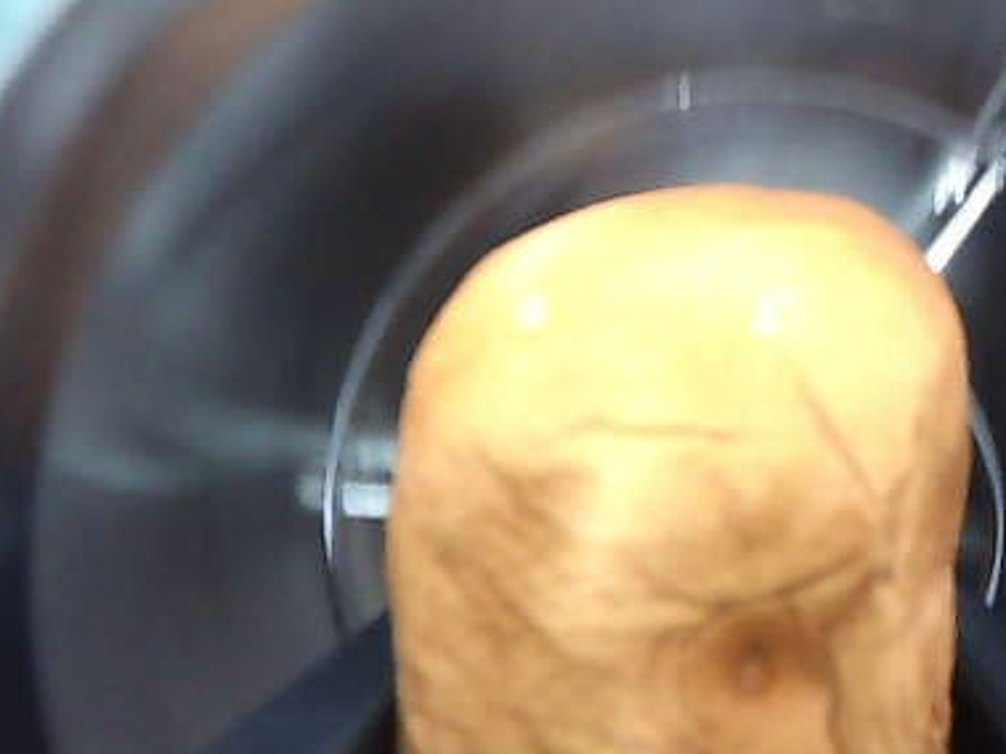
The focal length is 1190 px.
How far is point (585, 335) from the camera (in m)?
0.084
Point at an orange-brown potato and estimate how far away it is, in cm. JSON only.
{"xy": [683, 561], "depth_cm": 8.0}
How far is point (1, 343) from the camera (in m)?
0.109
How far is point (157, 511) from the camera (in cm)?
12.0
